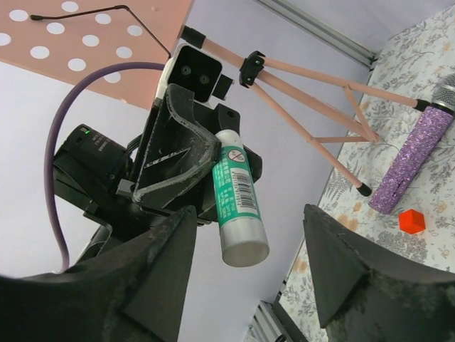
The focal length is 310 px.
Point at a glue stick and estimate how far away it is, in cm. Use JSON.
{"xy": [244, 246], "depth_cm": 12.2}
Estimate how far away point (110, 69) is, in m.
0.329
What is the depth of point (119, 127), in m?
0.712
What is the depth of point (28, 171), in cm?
68.3
